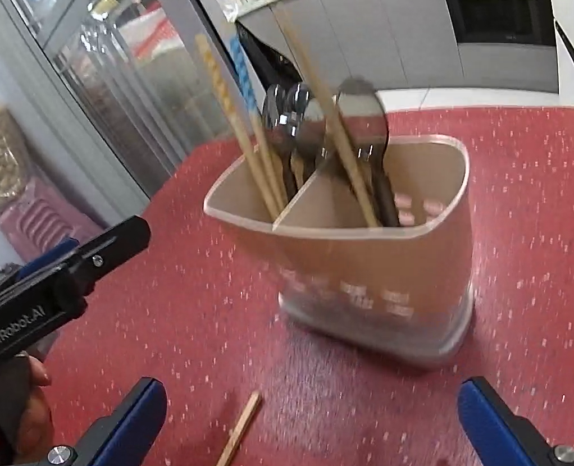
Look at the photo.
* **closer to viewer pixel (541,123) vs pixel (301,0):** pixel (541,123)
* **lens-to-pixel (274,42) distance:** 1.98 m
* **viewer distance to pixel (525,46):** 1.22 m
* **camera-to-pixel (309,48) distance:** 1.95 m
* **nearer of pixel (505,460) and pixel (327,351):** pixel (505,460)
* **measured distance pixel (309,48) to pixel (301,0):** 0.33 m
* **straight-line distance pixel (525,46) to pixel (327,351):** 1.81 m
